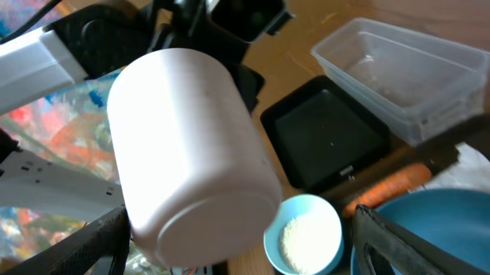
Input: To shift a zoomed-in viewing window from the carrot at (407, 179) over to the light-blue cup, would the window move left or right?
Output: Left
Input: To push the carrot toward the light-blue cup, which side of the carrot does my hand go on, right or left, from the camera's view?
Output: Right
